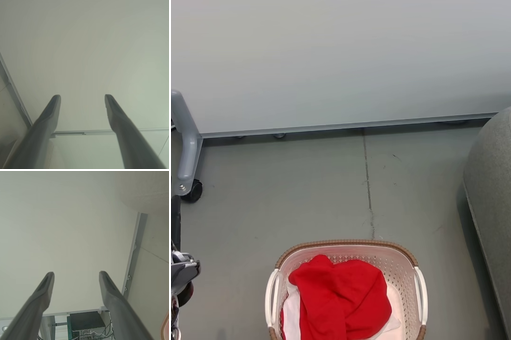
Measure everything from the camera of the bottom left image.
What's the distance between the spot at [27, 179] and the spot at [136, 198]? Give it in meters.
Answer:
0.515 m
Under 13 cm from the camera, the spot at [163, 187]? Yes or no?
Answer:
no
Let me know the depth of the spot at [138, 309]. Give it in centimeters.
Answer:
81.9 cm
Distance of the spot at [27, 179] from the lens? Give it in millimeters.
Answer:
540 mm
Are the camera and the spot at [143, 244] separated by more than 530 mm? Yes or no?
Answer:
yes
